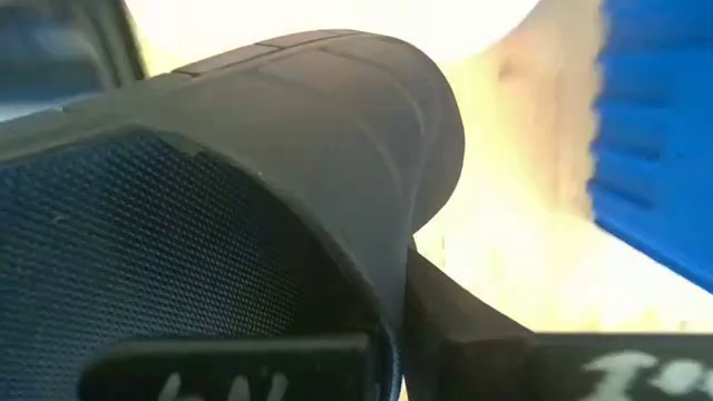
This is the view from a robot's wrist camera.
(1) Determine the distance from pixel (x=631, y=108) to pixel (x=449, y=216). In metres, please. Reply in plain English.
Solution: Looks like 0.137 meters.
(2) From the camera, how far is pixel (x=668, y=194)? In metres, please. Reply in plain English.
Solution: The depth is 0.208 meters.
(3) Between pixel (x=631, y=108) and pixel (x=482, y=214), which is at greater depth? Reply in plain English.
Solution: It's pixel (x=482, y=214).
(4) I'm wondering how far pixel (x=668, y=194) is from pixel (x=638, y=43). In metres, please. Reply in plain English.
Solution: About 0.091 meters.
